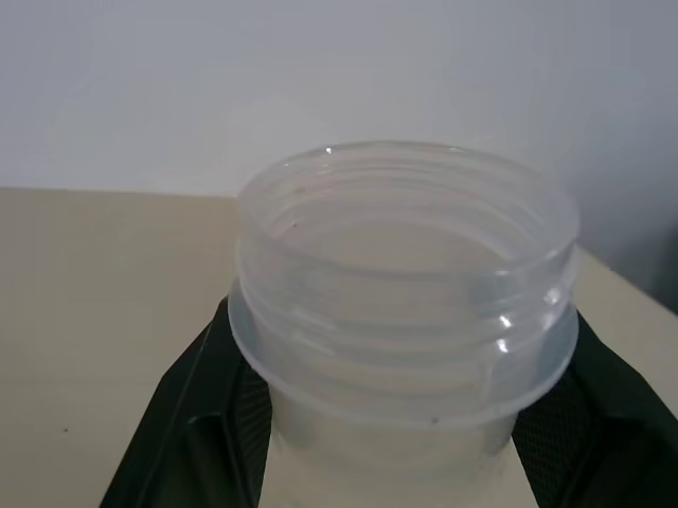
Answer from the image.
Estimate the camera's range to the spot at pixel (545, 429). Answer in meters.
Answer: About 0.071 m from the camera.
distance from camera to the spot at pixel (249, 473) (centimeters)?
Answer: Approximately 6.9 cm.
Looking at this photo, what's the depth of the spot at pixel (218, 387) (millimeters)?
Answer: Roughly 62 mm.
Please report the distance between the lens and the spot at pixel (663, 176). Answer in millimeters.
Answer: The spot at pixel (663, 176) sits about 822 mm away.
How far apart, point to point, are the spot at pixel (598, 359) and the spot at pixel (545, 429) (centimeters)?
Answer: It's about 1.5 cm.
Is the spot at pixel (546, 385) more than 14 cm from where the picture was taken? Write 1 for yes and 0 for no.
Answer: 0
